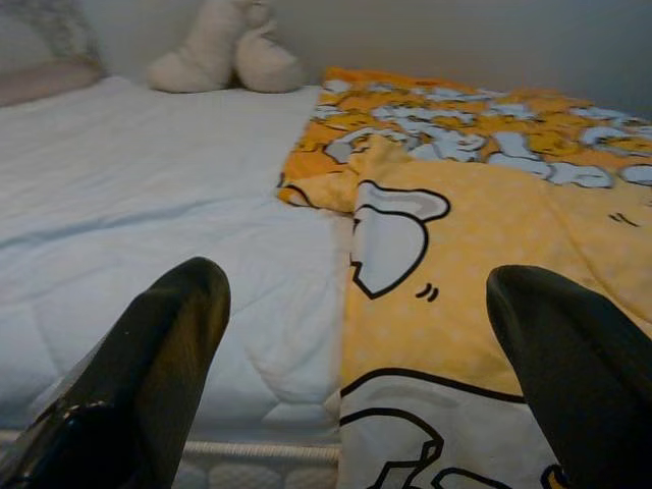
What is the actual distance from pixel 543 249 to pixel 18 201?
626mm

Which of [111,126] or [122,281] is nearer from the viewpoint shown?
[122,281]

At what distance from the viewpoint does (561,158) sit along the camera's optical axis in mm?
682

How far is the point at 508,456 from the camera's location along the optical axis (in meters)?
0.31

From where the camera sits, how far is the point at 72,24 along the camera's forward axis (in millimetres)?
1255

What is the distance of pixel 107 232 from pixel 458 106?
2.795 ft

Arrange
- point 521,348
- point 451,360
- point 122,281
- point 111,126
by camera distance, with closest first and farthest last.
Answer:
point 521,348 < point 451,360 < point 122,281 < point 111,126

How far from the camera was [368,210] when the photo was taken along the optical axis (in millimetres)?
431

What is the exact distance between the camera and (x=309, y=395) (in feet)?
1.09

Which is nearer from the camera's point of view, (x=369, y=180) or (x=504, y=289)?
(x=504, y=289)

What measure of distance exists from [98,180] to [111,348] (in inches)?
24.77

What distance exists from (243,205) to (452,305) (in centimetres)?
30.3

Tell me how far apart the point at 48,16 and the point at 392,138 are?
3.601 feet

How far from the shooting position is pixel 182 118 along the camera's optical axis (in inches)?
36.13

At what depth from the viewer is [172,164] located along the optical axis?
26.33 inches

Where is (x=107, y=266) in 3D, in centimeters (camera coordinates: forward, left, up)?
(42.1, 22.3, -2.7)

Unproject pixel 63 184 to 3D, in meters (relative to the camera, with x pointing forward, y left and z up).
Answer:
(0.588, 0.374, 0.080)

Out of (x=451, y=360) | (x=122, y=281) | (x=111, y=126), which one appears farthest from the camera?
(x=111, y=126)

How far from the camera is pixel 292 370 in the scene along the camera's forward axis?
341 millimetres

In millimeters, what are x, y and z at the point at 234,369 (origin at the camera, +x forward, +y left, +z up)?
(342, 75, -107)

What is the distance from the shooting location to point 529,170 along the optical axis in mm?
628

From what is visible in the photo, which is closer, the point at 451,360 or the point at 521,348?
the point at 521,348

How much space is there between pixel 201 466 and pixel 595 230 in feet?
1.32
